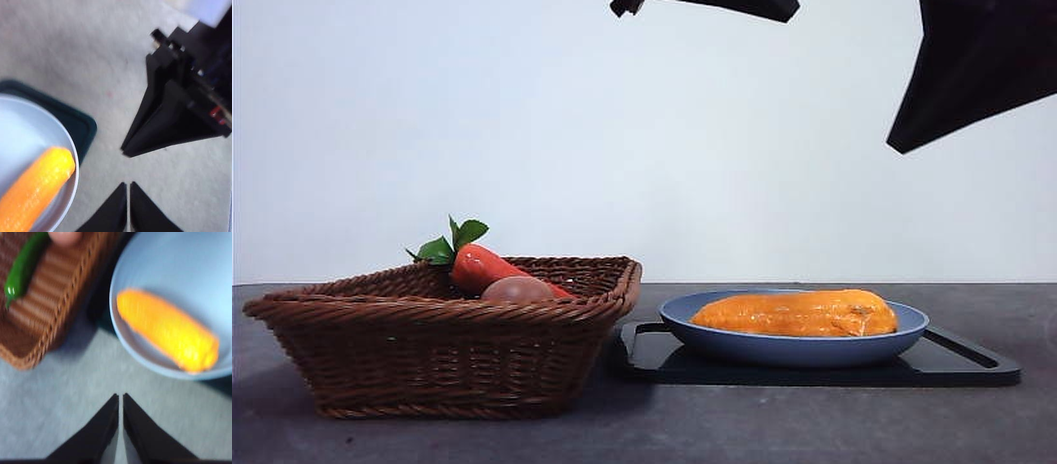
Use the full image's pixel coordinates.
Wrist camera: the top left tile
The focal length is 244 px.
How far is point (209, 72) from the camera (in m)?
0.160
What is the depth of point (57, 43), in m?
0.444
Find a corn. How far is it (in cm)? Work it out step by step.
Position in the image: (27, 202)
Endpoints: (7, 191), (39, 215)
Span in pixels = sqrt((39 - 7)**2 + (215 - 191)**2) = 40 px
Actual span ~ 4.5 cm
Depth = focal length * actual span / span in pixels = 244 * 4.5 / 40 = 27.4 cm
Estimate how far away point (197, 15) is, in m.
0.145
